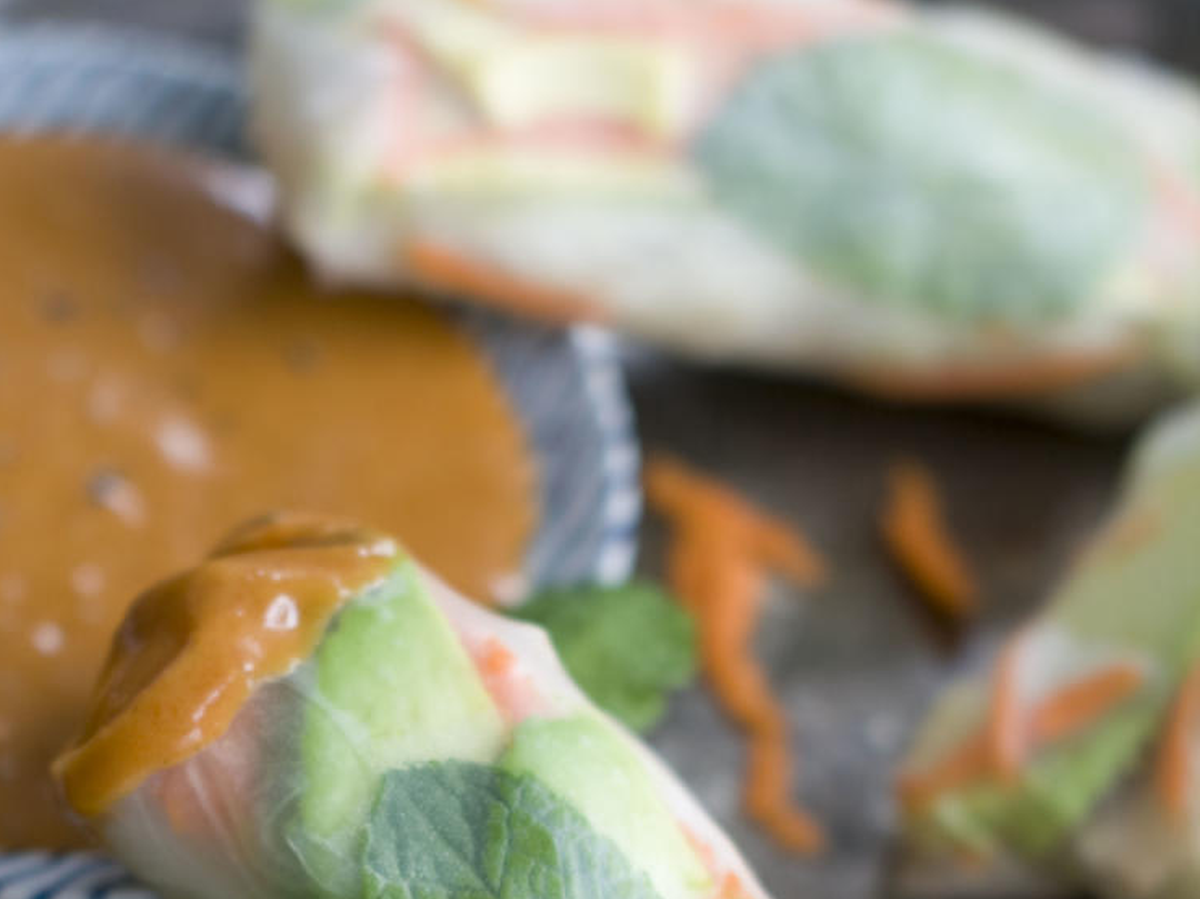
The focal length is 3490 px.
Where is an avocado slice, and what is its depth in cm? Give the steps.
Position in the image: (382, 713)
Opposite edges: (310, 873), (431, 596)
Apparent size = √((431 − 310)² + (873 − 596)²) = 302 px
Real size ≈ 2.5 cm
Depth = focal length × real size / apparent size = 3490 × 2.5 / 302 = 28.9 cm
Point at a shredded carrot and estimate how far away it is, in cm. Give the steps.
Position in the image: (729, 622)
Opposite edges: (702, 473), (791, 851)
Apparent size = √((791 − 702)² + (851 − 473)²) = 388 px
Real size ≈ 4.1 cm
Depth = focal length × real size / apparent size = 3490 × 4.1 / 388 = 36.9 cm
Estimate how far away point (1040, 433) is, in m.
0.394
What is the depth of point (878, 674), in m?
0.369
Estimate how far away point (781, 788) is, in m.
0.355
